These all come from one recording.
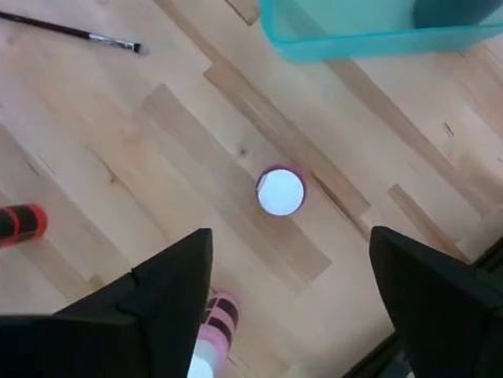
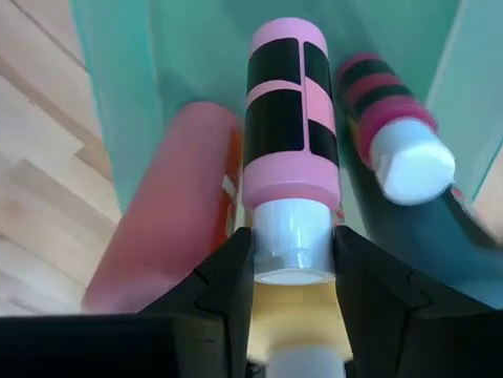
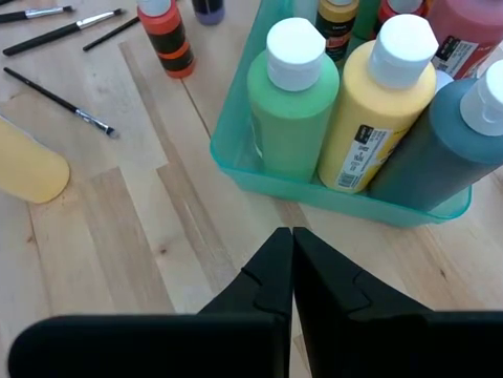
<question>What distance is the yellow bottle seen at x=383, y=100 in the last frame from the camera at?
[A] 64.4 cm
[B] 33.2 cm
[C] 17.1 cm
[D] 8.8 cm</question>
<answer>[C] 17.1 cm</answer>
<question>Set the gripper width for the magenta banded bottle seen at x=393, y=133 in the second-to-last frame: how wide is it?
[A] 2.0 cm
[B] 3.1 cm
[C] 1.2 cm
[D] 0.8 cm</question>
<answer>[B] 3.1 cm</answer>
